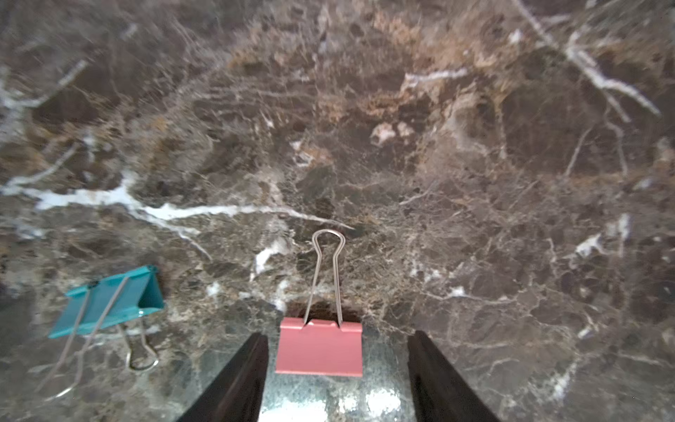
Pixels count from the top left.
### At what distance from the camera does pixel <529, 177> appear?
Estimated at 16.1 cm.

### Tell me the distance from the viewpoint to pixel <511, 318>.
Looks like 16.1 cm.

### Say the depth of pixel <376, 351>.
15.7 cm, roughly.

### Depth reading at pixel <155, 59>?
15.0 cm, roughly.

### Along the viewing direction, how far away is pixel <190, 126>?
The camera is 15.1 cm from pixel <190, 126>.

